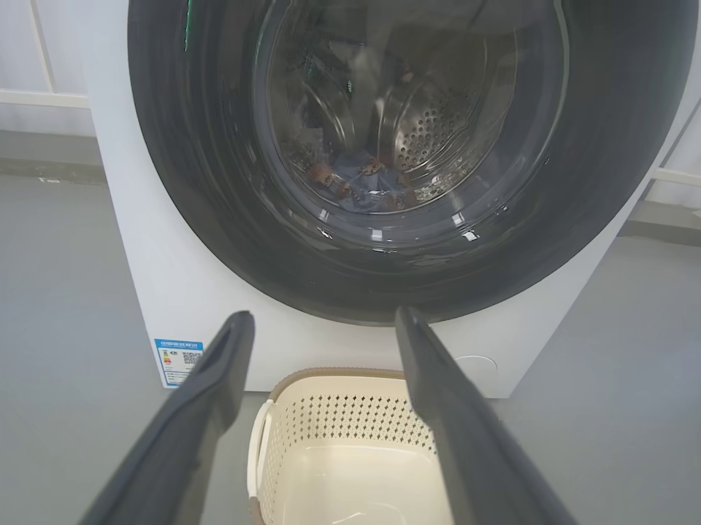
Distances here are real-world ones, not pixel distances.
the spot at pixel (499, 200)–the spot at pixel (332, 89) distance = 8.1 in
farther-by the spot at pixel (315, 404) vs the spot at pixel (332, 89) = 6.0 in
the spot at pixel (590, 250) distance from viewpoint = 17.4 in
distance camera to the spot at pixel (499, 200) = 15.0 in
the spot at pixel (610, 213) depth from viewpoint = 14.2 in
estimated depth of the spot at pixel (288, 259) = 15.1 in
